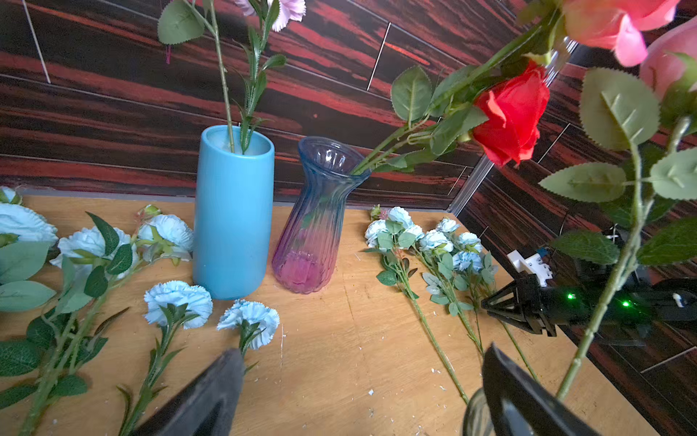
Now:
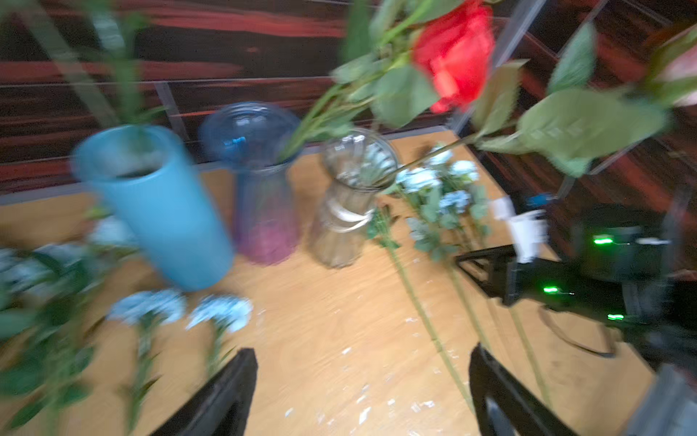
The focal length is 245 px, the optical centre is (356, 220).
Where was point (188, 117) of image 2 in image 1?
hidden
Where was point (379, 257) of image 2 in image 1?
[400, 303]
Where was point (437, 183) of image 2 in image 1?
[450, 245]
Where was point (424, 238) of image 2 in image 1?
[440, 293]
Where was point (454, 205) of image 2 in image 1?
[468, 264]
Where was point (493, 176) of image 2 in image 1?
[491, 252]
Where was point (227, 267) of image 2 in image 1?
[257, 284]
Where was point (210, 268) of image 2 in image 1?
[247, 275]
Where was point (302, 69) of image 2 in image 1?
[346, 137]
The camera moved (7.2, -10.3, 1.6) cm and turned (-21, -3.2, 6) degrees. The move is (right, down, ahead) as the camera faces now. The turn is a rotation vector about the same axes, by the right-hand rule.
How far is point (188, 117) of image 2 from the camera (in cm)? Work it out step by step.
Same point in image 1: hidden, so can't triangulate
Estimated depth ≈ 39.8 cm
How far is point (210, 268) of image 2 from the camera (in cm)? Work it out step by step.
Same point in image 1: (247, 275)
Lens distortion: small
With the camera's turn undone = (247, 275) rotated by (21, 3.2, -6) degrees = (267, 194)
Disparity in y = 194 - 268 = -74 px
Pixels from centre = 194 - 220 = -26 px
Depth = (focal length * move down - pixels from centre * move ahead) / disparity = (245 * (-10.3) - (-26) * 1.6) / (-74) = (-2523.5 - (-41.6)) / (-74) = -2481.9 / (-74) = 33.5 cm
